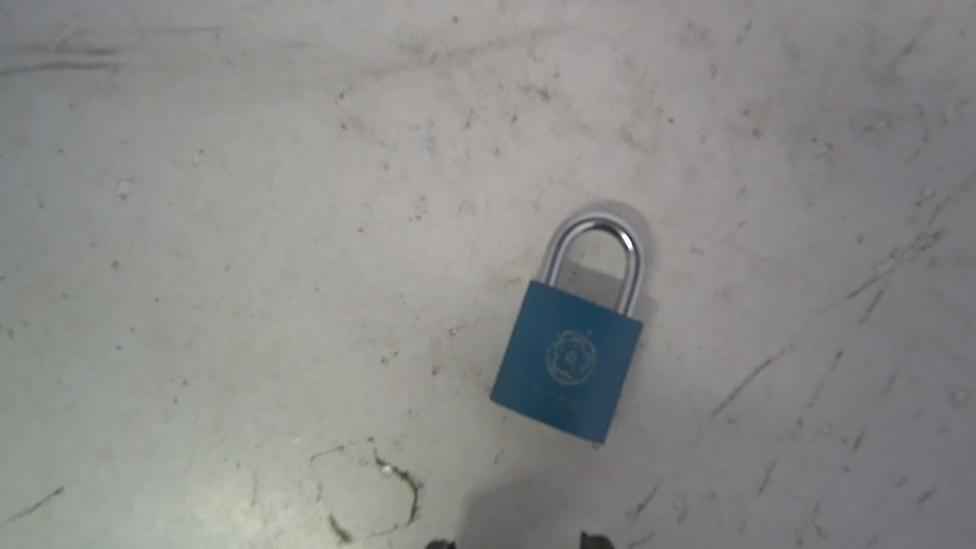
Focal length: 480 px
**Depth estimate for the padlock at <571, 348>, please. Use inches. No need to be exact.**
around 4 inches

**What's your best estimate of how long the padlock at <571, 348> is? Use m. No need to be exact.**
around 0.04 meters

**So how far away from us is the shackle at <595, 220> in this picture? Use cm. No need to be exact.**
around 10 centimeters

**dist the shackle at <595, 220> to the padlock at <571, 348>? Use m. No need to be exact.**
around 0.03 meters

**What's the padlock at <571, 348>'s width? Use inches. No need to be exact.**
around 1 inch

